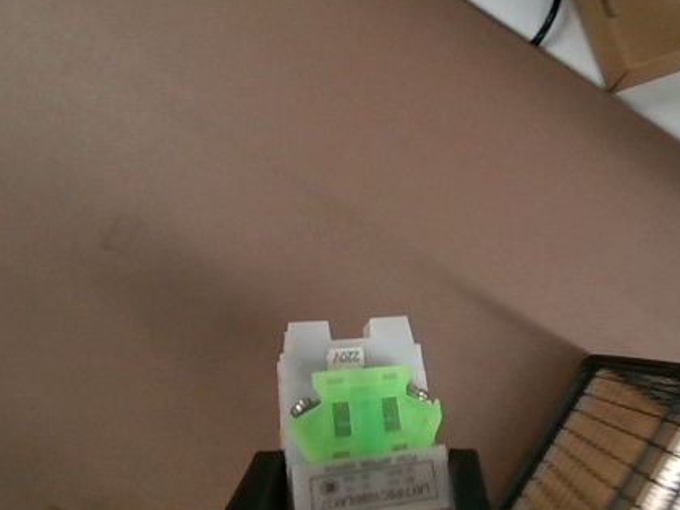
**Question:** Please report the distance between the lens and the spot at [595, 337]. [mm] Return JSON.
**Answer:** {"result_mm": 418}

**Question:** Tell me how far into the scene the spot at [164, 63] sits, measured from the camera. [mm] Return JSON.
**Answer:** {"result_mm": 470}

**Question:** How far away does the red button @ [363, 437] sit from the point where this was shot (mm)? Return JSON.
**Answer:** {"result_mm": 145}

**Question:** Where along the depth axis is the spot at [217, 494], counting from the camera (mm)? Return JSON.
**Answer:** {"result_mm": 432}

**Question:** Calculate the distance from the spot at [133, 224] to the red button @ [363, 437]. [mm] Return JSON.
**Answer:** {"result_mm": 353}

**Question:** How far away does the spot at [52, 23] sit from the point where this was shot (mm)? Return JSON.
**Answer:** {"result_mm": 482}

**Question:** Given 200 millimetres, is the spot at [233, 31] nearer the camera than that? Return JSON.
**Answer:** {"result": false}

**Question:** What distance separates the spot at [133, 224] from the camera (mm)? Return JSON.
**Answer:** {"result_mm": 458}

